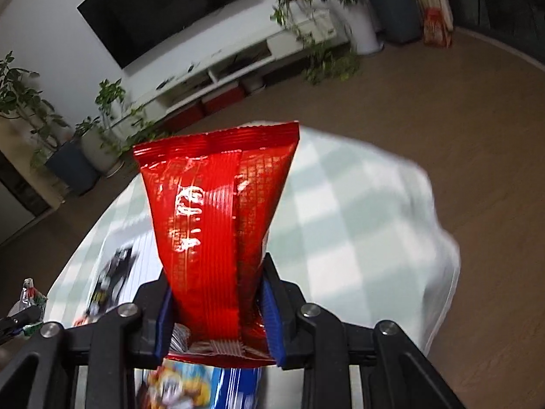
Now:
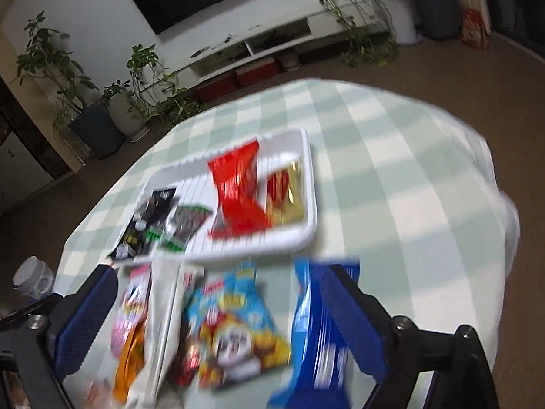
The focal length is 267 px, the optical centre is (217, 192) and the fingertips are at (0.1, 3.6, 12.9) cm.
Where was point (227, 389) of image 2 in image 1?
out of view
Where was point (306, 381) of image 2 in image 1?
out of view
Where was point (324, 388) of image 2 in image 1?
out of view
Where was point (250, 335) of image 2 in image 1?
[181, 381]
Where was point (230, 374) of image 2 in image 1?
out of view
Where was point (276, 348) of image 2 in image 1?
[202, 392]
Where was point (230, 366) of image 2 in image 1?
[171, 404]
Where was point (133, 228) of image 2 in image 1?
[100, 287]
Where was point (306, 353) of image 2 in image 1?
[218, 399]
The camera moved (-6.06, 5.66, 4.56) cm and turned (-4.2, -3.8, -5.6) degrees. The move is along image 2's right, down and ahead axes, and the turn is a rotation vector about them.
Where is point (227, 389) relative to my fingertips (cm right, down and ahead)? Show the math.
Same point in image 1: out of view, so can't triangulate
Depth by eye ≈ 17.5 cm
Right of the camera ≈ 0.8 cm
Down from the camera ≈ 16.1 cm
From the fingertips = (right, down, depth) - fingertips = (0.8, 16.1, 17.5) - (0.1, 3.6, 12.9) = (0.7, 12.5, 4.6) cm
Between the fingers? no
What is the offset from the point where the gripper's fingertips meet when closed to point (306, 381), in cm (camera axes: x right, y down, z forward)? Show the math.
Same point in image 1: out of view, so can't triangulate
Depth by eye ≈ 12.9 cm
Right of the camera ≈ 5.5 cm
Down from the camera ≈ 11.8 cm
From the fingertips = (right, down, depth) - fingertips = (5.5, 11.8, 12.9) - (0.1, 3.6, 12.9) = (5.4, 8.2, 0.0) cm
Between the fingers? no
